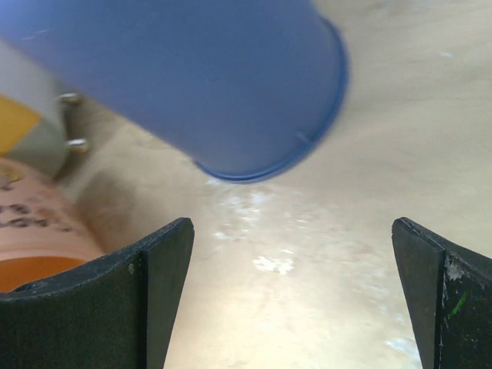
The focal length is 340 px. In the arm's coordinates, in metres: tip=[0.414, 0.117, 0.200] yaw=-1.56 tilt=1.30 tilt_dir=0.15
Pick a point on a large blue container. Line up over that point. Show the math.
Large blue container: at (220, 71)
Going straight down, the gripper lands at: (385, 272)
Error right in the image ≈ -0.078 m
Error up in the image ≈ 0.140 m
Image right, in the arm's axes = (cos(yaw), sin(yaw)) = (cos(-1.56), sin(-1.56)) = (0.011, -1.000)
Image up, in the arm's axes = (-sin(yaw), cos(yaw)) = (1.000, 0.011)
Move = error right × image right + error up × image up = -0.078 × (0.011, -1.000) + 0.140 × (1.000, 0.011) = (0.139, 0.080) m
New position = tip + move = (0.414, 0.117) + (0.139, 0.080) = (0.553, 0.197) m
Length of the move = √(0.139² + 0.080²) = 0.160 m
Lined up to begin with (within 0.02 m)? 0.160 ≥ 0.02, so no
